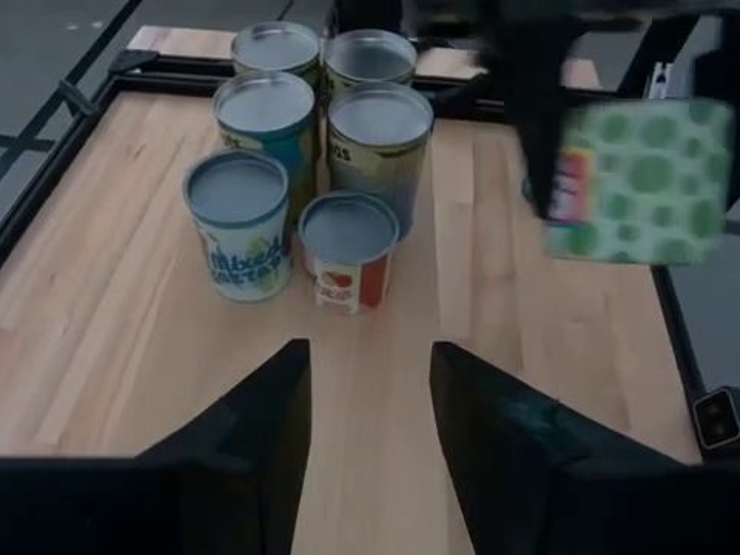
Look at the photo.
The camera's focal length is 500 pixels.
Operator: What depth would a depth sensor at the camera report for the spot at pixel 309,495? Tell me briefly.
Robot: Maybe 10.9 inches.
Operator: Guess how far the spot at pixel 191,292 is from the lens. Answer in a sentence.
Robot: The spot at pixel 191,292 sits about 13.8 inches away.
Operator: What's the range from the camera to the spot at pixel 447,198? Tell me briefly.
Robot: About 24.7 inches.
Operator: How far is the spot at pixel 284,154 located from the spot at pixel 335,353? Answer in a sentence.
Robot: It comes to 5.3 inches.
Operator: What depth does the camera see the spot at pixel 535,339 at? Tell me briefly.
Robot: 20.3 inches, roughly.
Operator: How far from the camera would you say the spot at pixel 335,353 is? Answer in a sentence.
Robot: It's about 13.0 inches away.
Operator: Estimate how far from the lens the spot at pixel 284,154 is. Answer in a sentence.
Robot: It's roughly 12.8 inches from the lens.
